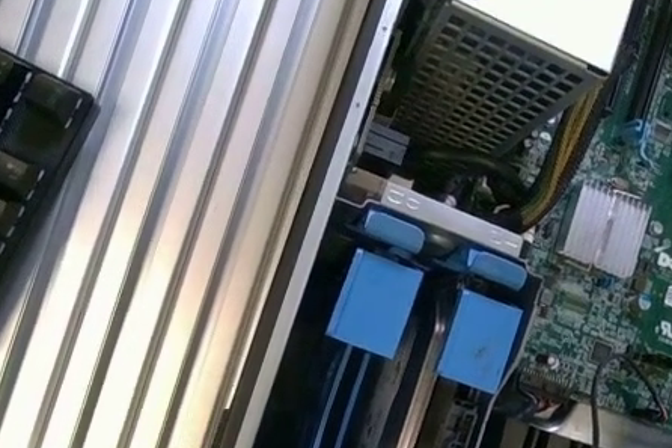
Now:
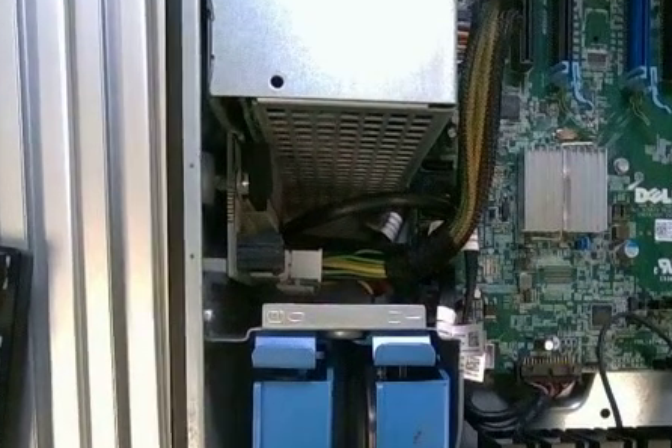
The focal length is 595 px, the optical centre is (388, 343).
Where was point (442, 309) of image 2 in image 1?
hidden
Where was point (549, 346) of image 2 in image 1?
[550, 362]
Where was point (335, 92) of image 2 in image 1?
[518, 22]
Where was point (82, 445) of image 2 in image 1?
[75, 310]
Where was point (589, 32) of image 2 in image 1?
[663, 107]
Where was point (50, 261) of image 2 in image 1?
[112, 123]
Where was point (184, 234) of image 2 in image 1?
[357, 84]
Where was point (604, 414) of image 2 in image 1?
hidden
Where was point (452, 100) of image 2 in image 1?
[608, 69]
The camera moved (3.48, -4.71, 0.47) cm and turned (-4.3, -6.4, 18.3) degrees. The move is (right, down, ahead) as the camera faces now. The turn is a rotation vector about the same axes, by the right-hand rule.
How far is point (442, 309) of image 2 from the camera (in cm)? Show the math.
Match in image 1: hidden, so can't triangulate
Depth ≈ 24.1 cm
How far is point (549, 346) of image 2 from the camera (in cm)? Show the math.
Match in image 1: (550, 362)
Lens distortion: small
Corrected for the turn = (550, 362) rotated by (4.3, 6.4, -18.3) degrees = (614, 253)
Disparity in y = 253 - 346 = -93 px
Pixels from centre = 253 - 343 = -90 px
Depth = (focal length × move down - pixels from centre × move ahead) / disparity = (595 × (-4.71) - (-90) × 0.47) / (-93) = (-2802.45 - (-42.3)) / (-93) = -2760.15 / (-93) = 29.7 cm
